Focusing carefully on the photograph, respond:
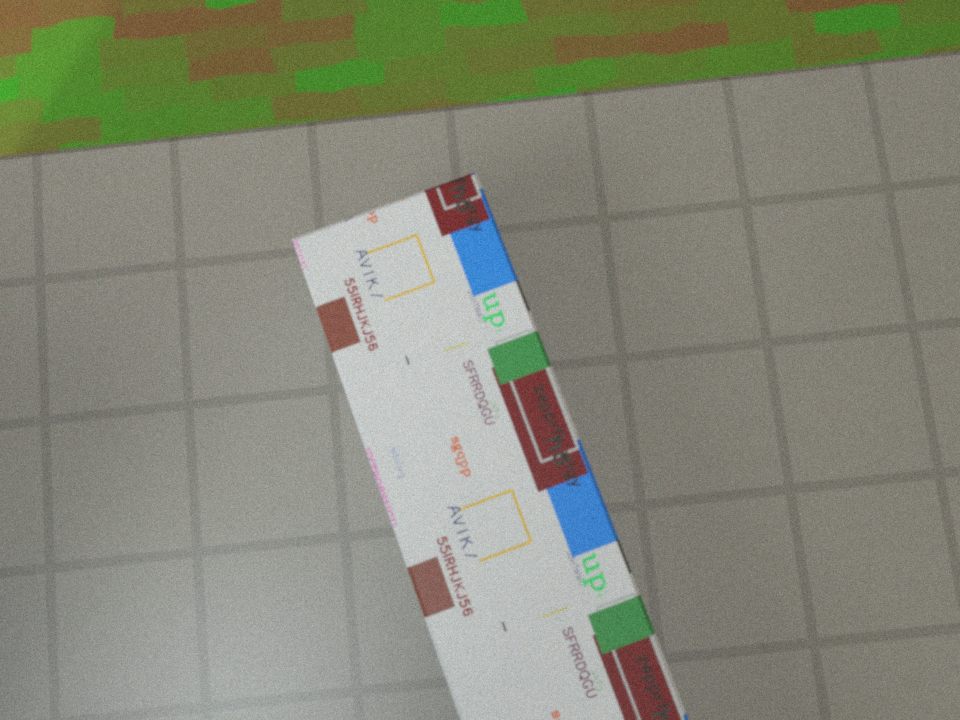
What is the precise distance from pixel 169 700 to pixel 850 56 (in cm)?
121.9

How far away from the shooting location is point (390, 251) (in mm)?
191

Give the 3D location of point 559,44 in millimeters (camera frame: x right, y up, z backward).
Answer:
(107, 426, -1186)

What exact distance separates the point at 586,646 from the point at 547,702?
14 millimetres

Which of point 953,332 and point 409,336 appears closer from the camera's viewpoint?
point 409,336

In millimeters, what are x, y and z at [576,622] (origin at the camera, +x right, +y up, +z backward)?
(20, -53, -179)

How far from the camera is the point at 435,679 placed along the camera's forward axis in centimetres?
21.4

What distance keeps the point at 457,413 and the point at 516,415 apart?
12 millimetres

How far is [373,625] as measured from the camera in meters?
0.22

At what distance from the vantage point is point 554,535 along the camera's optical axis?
0.18 metres

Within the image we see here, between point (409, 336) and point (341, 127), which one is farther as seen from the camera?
point (341, 127)

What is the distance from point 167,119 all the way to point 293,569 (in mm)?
1102

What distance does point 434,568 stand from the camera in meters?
0.18

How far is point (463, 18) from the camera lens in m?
1.20

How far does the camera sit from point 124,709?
0.21 metres

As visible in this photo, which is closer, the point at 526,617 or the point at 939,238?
the point at 526,617

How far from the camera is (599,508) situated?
7.18 inches

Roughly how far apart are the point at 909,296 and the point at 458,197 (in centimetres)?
12.0

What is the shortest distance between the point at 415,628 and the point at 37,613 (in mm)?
94

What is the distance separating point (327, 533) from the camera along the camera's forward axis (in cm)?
21.9

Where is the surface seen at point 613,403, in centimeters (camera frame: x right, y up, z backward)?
(3.4, -1.1, -22.2)
